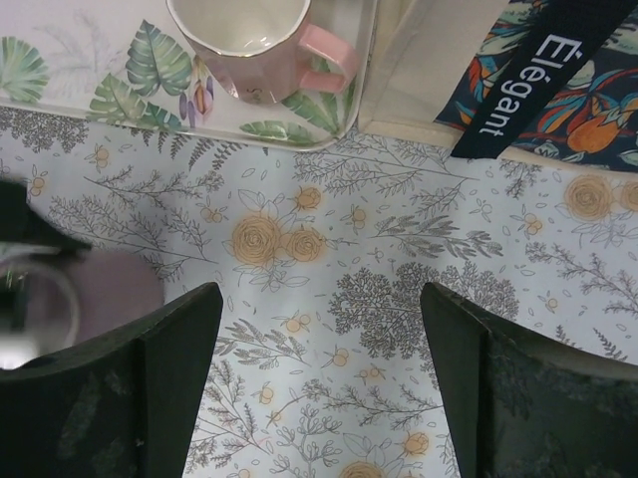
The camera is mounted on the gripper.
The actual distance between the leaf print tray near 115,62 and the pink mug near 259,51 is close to 190 mm.
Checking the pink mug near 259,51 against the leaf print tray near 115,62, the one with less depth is the pink mug.
